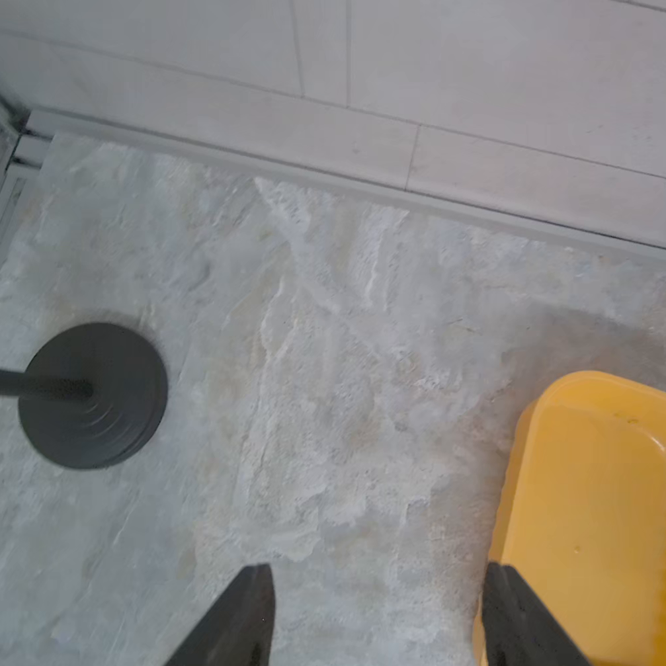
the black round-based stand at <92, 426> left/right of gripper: left
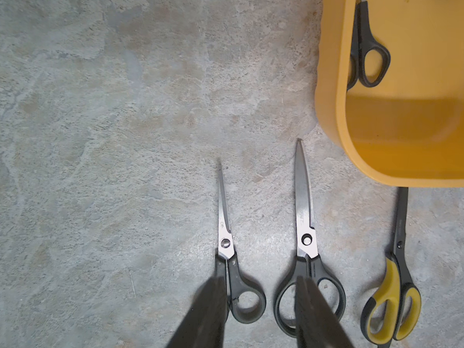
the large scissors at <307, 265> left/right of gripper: right
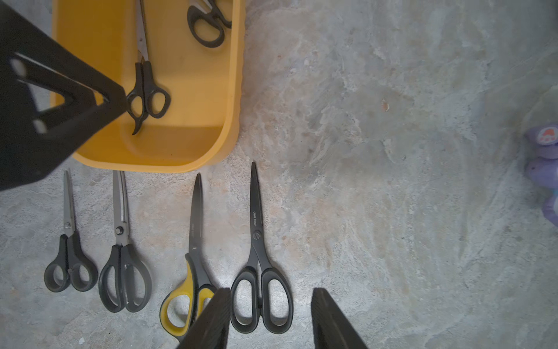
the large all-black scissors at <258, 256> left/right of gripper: left
